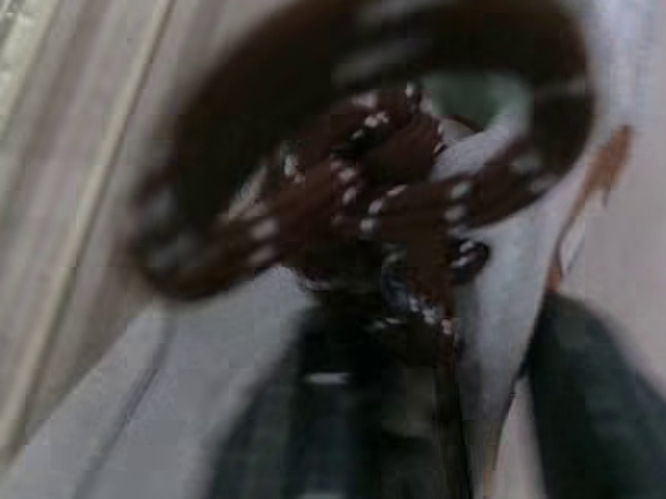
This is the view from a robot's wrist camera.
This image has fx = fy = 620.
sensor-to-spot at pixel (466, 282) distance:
81 mm
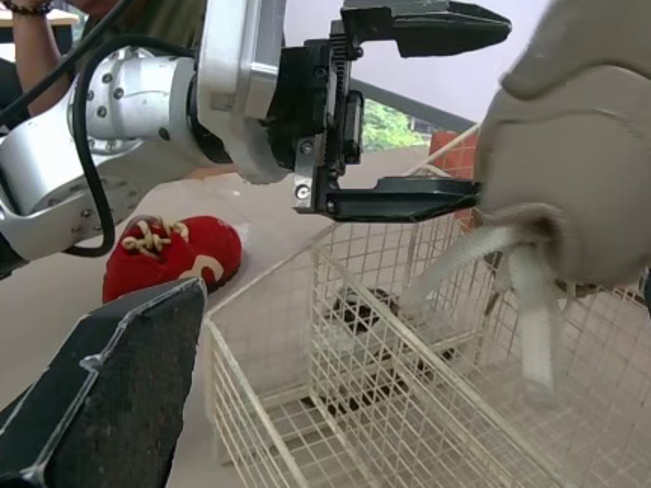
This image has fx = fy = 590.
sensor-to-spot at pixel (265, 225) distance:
593 mm
